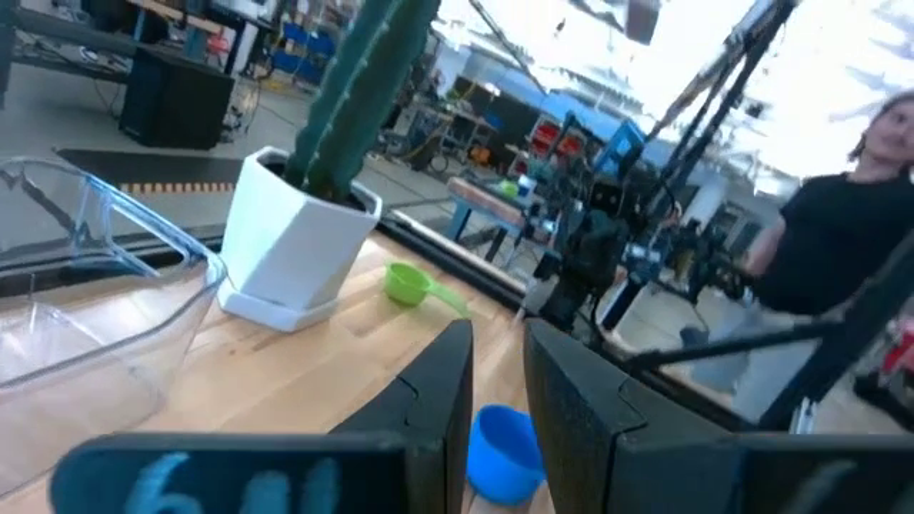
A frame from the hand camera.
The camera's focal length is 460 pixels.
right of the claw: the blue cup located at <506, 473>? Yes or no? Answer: yes
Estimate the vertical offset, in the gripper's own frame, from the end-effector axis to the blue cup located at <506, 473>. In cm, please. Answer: down by 21.8
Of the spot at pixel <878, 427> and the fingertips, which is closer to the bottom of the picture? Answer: the spot at pixel <878, 427>
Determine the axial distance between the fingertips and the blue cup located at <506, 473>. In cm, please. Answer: 18.0
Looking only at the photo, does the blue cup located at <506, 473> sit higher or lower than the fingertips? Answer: lower
